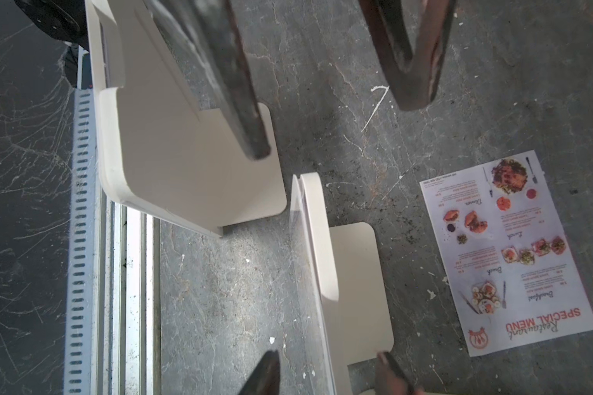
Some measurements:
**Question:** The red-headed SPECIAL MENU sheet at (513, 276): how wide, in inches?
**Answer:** Just about 5.5 in.

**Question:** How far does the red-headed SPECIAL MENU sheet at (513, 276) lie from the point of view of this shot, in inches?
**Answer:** Close to 11.9 in.

